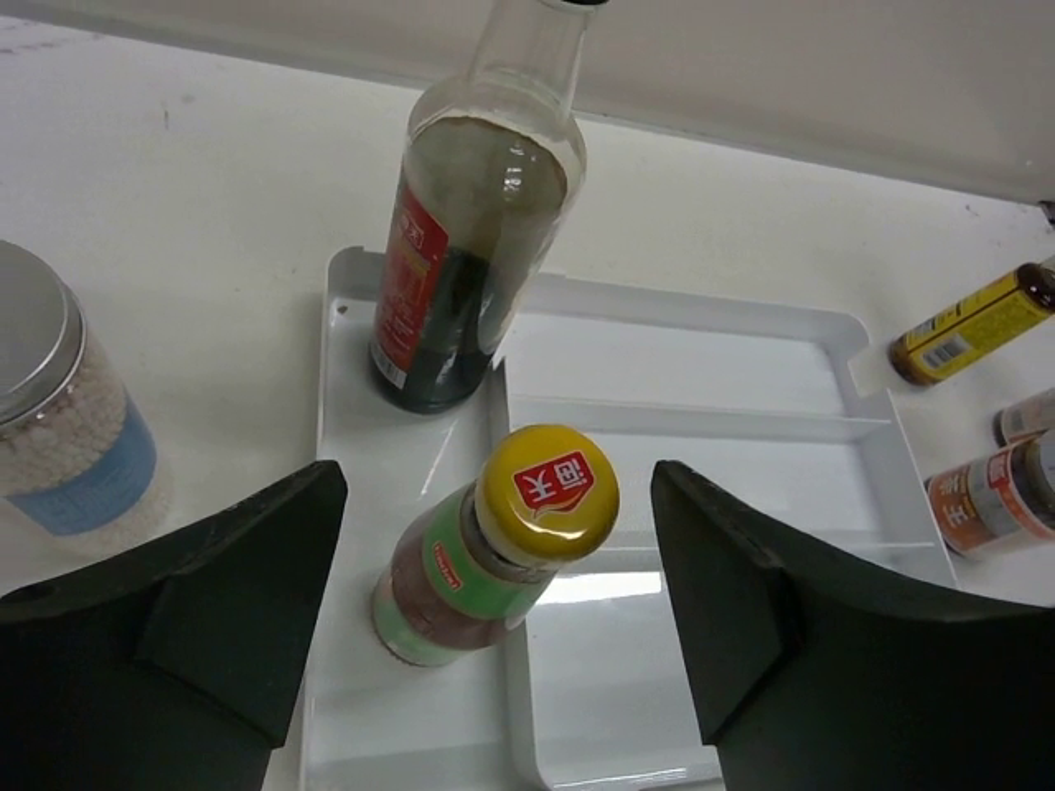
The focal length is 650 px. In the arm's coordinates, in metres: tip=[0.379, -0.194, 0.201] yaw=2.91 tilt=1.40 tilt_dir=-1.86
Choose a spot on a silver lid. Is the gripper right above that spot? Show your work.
Silver lid: at (42, 325)
Spot straight below the gripper: (494, 476)
Error right in the picture ≈ -0.118 m
Error up in the picture ≈ 0.045 m
Picture right, in the arm's axes = (cos(yaw), sin(yaw)) = (cos(2.91), sin(2.91)) = (-0.973, 0.230)
Picture up, in the arm's axes = (-sin(yaw), cos(yaw)) = (-0.230, -0.973)
Move = error right * picture right + error up * picture up = -0.118 * (-0.973, 0.230) + 0.045 * (-0.230, -0.973) = (0.104, -0.071) m
New position = tip + move = (0.379, -0.194) + (0.104, -0.071) = (0.483, -0.265) m
Distance to move = sqrt(0.104^2 + (-0.071)^2) = 0.126 m
Lined up (within 0.02 m)? 0.126 >= 0.02, so no
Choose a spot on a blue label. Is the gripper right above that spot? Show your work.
Blue label: at (89, 501)
Spot straight below the gripper: (494, 476)
Error right in the picture ≈ -0.119 m
Error up in the picture ≈ 0.023 m (measured in the arm's xy plane; from this camera angle, the point appears below the landing spot)
Picture right, in the arm's axes = (cos(yaw), sin(yaw)) = (cos(2.91), sin(2.91)) = (-0.973, 0.230)
Picture up, in the arm's axes = (-sin(yaw), cos(yaw)) = (-0.230, -0.973)
Move = error right * picture right + error up * picture up = -0.119 * (-0.973, 0.230) + 0.023 * (-0.230, -0.973) = (0.110, -0.050) m
New position = tip + move = (0.379, -0.194) + (0.110, -0.050) = (0.489, -0.244) m
Distance to move = sqrt(0.110^2 + (-0.050)^2) = 0.121 m
Lined up (within 0.02 m)? 0.121 >= 0.02, so no
